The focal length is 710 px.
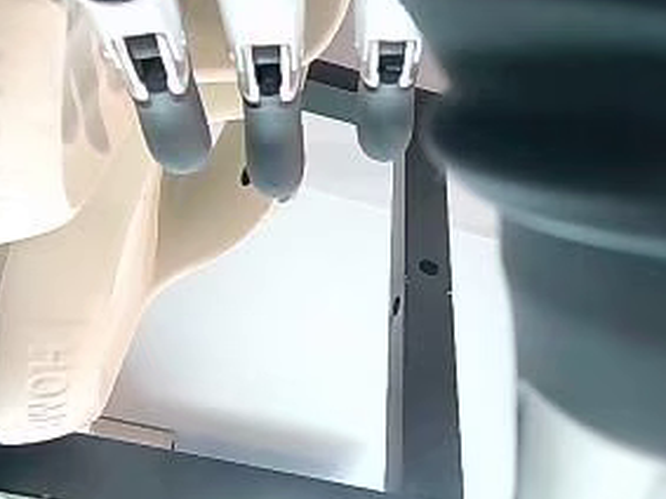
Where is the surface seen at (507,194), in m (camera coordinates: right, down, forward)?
(0.016, -0.005, 0.065)

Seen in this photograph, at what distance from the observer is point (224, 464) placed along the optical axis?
0.202 meters

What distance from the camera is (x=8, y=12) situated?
9.2cm

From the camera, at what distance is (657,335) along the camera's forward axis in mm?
65

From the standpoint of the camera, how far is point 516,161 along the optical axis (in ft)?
0.204

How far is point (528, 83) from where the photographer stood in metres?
0.062

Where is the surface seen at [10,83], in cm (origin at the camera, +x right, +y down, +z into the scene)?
(-4.4, -2.3, 9.7)

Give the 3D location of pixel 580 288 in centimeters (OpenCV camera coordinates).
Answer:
(2.3, 0.4, 6.7)

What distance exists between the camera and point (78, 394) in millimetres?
163

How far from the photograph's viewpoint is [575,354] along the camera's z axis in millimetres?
70

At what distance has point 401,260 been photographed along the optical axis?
30.8 centimetres

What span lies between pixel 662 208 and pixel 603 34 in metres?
0.015

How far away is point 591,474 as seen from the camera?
7.2 centimetres
